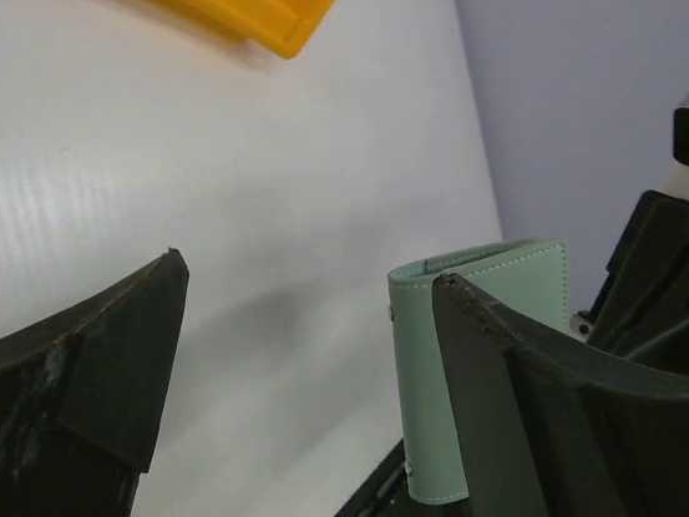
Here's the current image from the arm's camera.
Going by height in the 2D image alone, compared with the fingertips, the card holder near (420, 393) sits lower.
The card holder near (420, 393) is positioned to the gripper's right.
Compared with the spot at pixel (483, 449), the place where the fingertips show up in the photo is higher.
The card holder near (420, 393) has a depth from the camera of 0.19 m.
